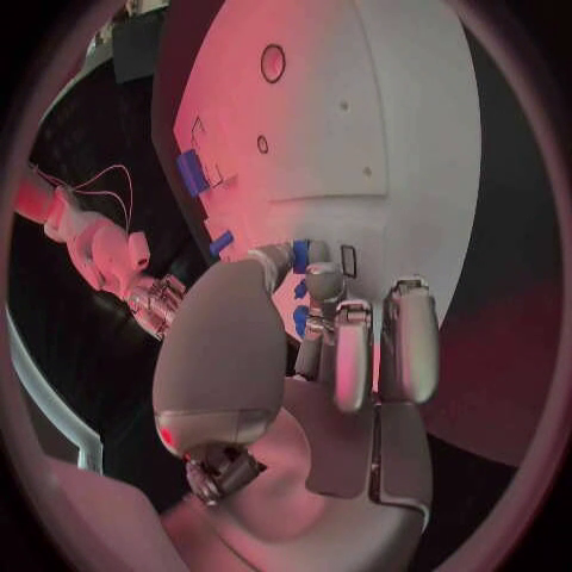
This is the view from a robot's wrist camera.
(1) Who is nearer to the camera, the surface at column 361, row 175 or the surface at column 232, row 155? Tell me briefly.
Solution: The surface at column 361, row 175, I think.
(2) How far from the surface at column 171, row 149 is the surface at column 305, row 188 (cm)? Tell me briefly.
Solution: ~42.7 cm
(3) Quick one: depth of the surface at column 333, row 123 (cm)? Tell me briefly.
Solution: 7.2 cm from the camera.
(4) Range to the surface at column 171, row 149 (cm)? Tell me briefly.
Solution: It's roughly 29.5 cm from the lens.
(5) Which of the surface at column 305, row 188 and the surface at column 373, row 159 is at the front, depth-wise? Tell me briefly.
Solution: The surface at column 373, row 159 is closer to the camera.
